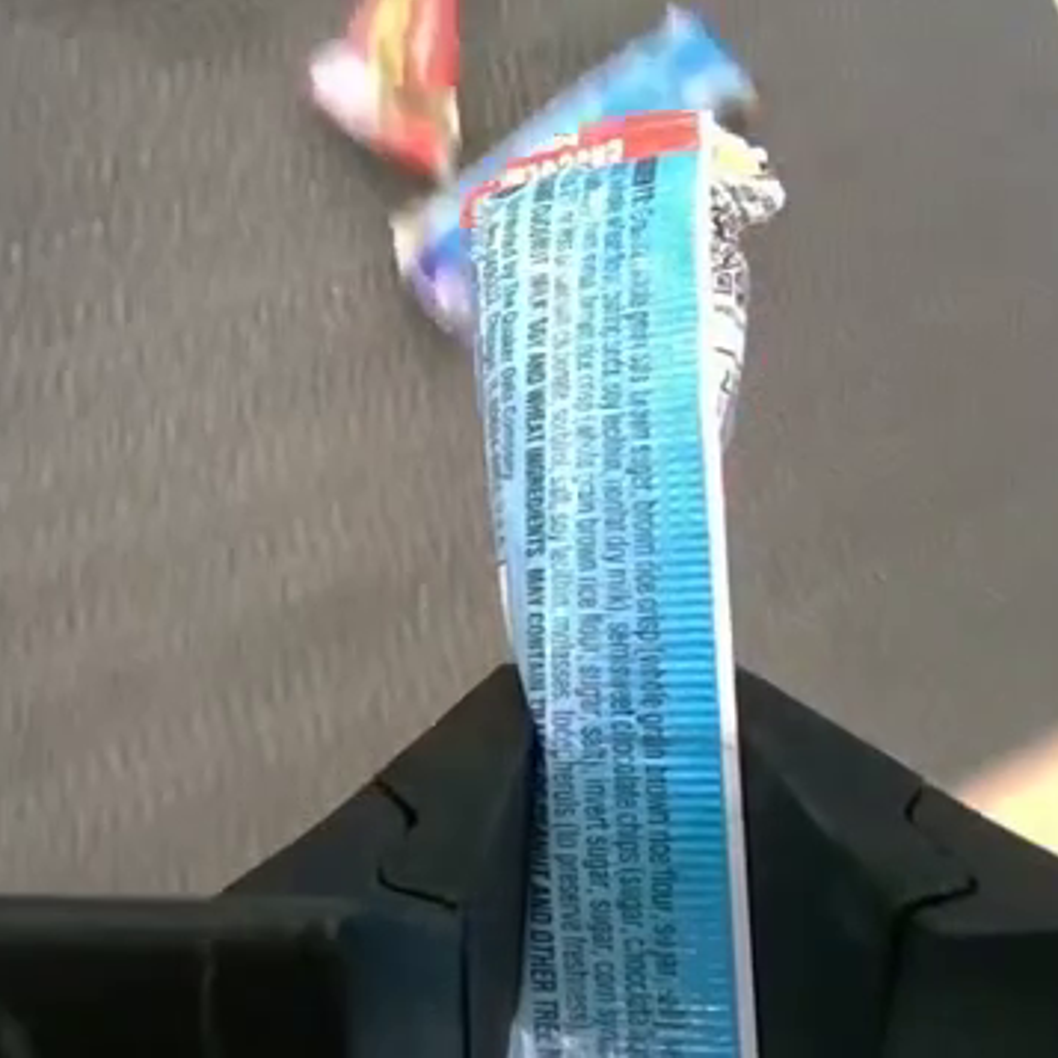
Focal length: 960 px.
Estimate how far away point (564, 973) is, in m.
0.08
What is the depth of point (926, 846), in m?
0.06
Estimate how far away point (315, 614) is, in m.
0.25
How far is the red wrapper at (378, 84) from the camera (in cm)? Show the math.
Physical size ≈ 3.9 cm
Endpoints: (312, 84), (454, 84)
Size in pixels = 454 − 312 = 142 px
Depth = focal length × physical size / size in pixels = 960 × 3.9 / 142 = 26.4 cm
